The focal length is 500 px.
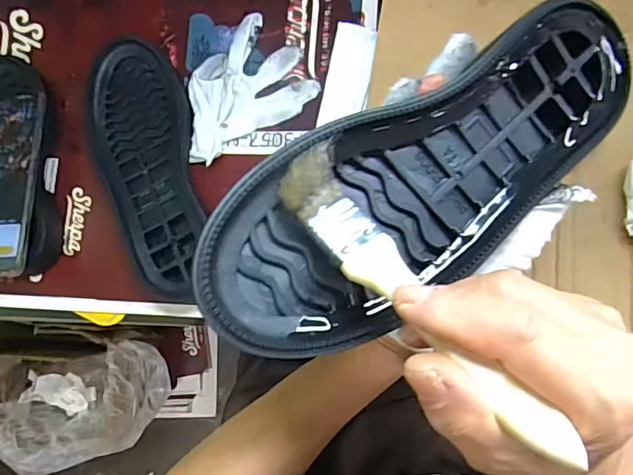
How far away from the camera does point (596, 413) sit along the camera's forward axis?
14.5cm

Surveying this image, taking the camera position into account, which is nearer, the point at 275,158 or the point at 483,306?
the point at 483,306

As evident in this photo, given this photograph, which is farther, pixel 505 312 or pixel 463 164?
pixel 463 164

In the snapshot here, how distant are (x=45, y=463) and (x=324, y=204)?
3.519 ft

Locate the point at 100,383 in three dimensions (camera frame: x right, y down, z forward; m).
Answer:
(-0.449, 0.309, 1.078)

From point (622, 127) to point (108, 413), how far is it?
3.357ft

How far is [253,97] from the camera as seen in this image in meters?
0.479

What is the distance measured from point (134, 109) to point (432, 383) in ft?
1.409

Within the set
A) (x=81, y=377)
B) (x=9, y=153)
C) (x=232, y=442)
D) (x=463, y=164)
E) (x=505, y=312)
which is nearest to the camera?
(x=505, y=312)

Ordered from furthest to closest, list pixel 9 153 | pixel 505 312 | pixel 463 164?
pixel 9 153
pixel 463 164
pixel 505 312

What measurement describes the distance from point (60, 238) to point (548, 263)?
430 millimetres

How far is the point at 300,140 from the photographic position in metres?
0.213

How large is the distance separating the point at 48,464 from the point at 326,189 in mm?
1070

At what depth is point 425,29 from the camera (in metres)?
0.453

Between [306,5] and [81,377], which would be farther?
[81,377]

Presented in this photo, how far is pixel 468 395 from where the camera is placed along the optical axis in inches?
5.83

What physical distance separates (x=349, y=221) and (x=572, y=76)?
0.155 m

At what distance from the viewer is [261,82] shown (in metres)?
0.481

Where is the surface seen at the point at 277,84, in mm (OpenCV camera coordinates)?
(-35, -141, 482)

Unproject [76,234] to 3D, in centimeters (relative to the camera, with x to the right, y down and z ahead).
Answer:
(-21.9, -0.1, 48.5)

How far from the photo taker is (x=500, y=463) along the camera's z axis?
0.164 meters

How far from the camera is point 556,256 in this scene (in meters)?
0.389

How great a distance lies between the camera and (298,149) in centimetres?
21.2
